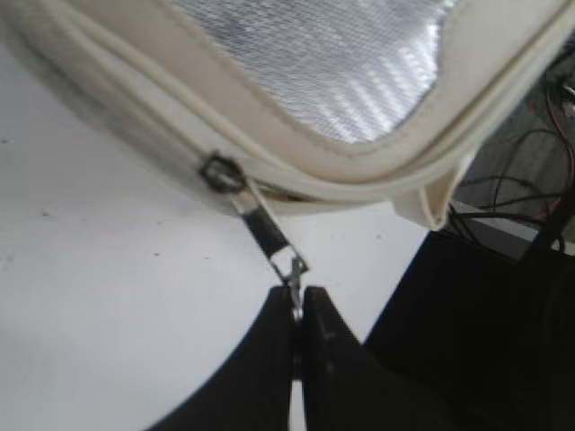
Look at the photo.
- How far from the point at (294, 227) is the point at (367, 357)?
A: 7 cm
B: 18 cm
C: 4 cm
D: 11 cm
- B
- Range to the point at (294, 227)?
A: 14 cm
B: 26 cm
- B
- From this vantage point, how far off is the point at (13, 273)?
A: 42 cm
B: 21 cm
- B
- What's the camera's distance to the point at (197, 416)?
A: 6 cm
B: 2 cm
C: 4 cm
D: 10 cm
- A
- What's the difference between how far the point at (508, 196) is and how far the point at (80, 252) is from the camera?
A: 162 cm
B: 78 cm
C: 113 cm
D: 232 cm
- C
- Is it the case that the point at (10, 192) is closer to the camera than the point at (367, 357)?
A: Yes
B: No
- B
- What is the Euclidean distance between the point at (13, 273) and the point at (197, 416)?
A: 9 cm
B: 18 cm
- B
